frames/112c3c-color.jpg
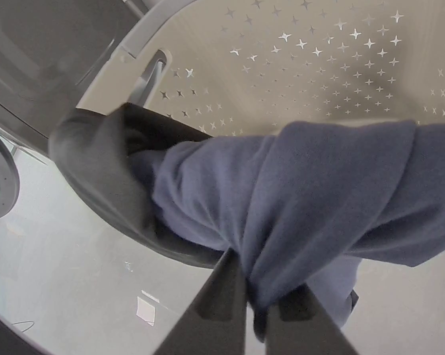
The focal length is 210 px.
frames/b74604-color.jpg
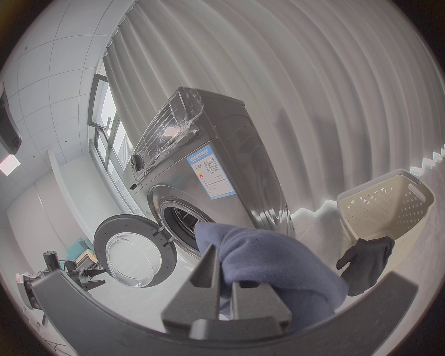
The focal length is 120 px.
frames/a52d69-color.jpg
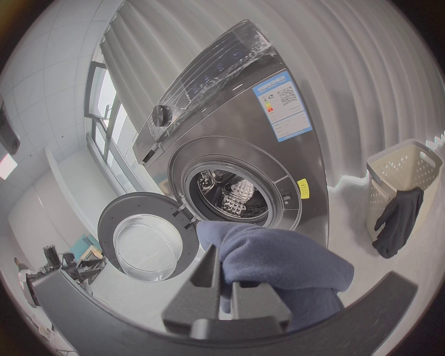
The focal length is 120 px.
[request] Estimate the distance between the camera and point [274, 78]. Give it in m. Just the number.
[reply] 0.154
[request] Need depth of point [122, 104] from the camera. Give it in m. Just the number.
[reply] 0.966
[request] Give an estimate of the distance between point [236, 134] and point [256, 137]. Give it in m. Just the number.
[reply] 0.042
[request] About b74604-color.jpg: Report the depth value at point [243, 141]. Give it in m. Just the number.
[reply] 0.328
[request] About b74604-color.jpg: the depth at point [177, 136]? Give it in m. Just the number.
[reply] 0.219
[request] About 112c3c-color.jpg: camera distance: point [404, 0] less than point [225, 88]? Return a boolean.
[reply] True
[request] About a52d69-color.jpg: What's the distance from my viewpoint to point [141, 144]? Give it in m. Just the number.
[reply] 0.385
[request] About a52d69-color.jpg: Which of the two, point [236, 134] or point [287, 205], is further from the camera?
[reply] point [287, 205]
